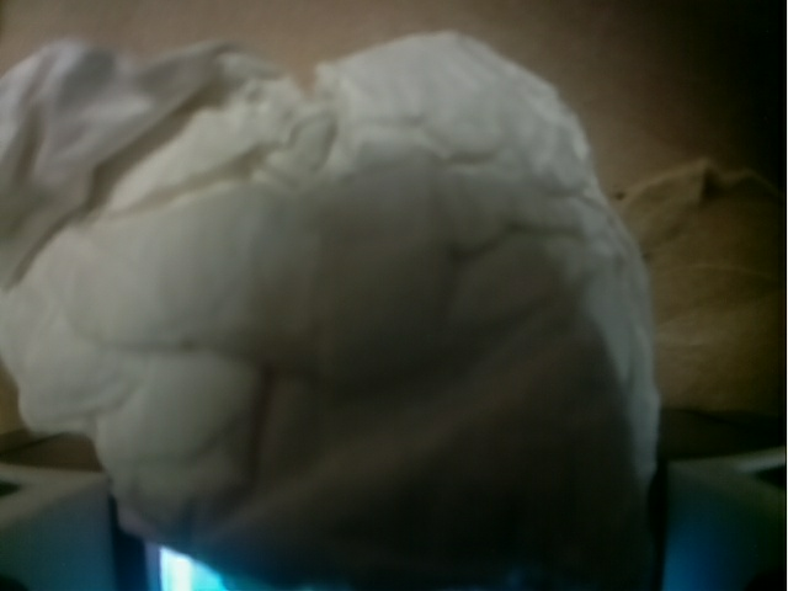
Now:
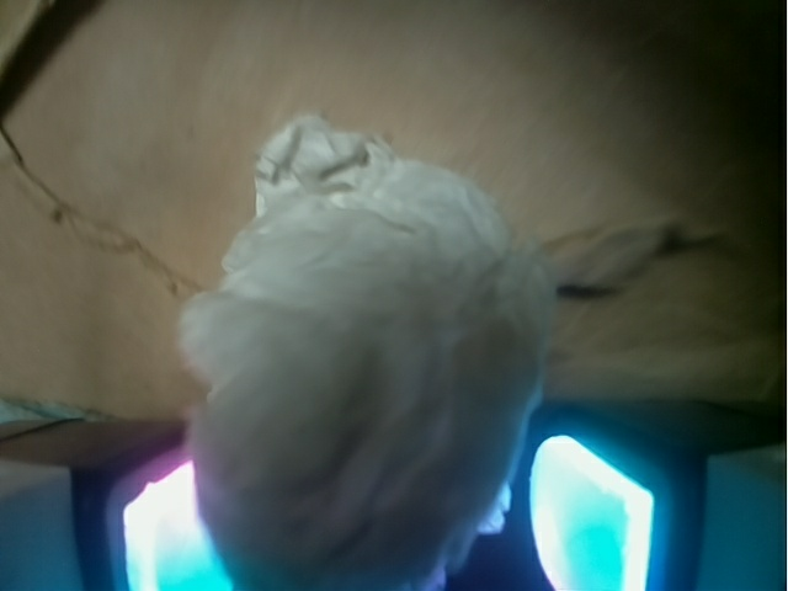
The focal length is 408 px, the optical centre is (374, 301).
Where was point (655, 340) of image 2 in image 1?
moved
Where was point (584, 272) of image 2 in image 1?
moved
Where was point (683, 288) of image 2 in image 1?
moved
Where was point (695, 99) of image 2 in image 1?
moved
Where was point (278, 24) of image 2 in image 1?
out of view
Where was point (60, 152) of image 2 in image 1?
out of view
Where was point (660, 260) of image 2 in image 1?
moved
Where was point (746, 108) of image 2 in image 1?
moved
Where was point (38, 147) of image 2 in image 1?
out of view
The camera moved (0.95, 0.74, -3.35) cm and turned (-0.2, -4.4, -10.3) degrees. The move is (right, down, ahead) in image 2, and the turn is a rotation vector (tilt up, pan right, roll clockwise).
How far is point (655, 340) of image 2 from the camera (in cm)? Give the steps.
Same point in image 1: it moved, so can't triangulate
Depth by eye ~ 6.7 cm
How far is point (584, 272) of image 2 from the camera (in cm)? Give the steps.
Same point in image 1: it moved, so can't triangulate
Depth by eye ~ 6.8 cm
